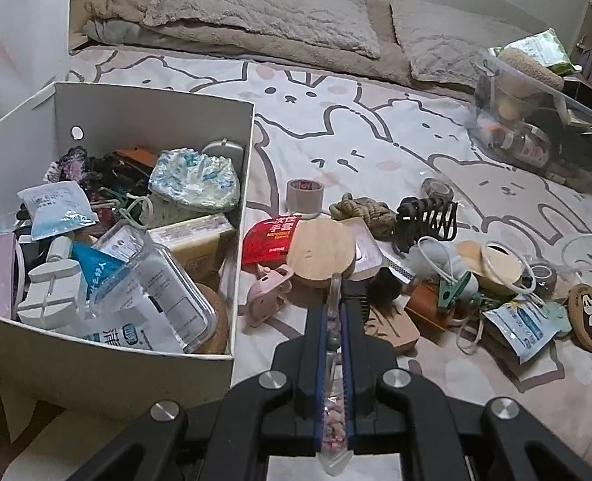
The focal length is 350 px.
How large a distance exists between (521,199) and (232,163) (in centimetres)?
50.9

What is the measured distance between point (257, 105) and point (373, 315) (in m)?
0.466

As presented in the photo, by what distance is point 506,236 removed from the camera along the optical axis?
0.443 m

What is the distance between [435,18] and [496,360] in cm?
111.2

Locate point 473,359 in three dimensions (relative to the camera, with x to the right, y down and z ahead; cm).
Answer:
(16.3, 11.4, 28.1)

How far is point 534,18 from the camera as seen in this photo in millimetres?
1052

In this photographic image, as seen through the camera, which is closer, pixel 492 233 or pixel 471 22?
pixel 492 233

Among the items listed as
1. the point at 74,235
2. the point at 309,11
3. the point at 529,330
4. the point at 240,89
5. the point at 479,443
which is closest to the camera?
the point at 479,443

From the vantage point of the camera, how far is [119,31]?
2.374 ft

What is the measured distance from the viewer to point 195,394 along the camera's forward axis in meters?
0.158

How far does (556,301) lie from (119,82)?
2.683 ft

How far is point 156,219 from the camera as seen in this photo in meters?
0.293

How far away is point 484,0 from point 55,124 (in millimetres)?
1529

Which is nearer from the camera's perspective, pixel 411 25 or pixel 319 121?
pixel 319 121

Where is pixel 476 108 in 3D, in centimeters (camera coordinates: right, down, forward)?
(42.8, -31.5, 70.9)

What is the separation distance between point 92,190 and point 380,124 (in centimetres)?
51.9

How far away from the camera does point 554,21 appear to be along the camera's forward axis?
3.414ft

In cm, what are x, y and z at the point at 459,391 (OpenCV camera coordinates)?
(13.7, 13.2, 25.5)

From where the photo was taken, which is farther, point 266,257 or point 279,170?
point 279,170

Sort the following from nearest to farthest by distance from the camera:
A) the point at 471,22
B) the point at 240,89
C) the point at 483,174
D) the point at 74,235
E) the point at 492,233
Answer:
the point at 74,235 → the point at 492,233 → the point at 483,174 → the point at 240,89 → the point at 471,22

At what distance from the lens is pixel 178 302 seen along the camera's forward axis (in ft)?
0.688

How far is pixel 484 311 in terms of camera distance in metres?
0.295

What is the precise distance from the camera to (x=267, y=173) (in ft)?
1.523
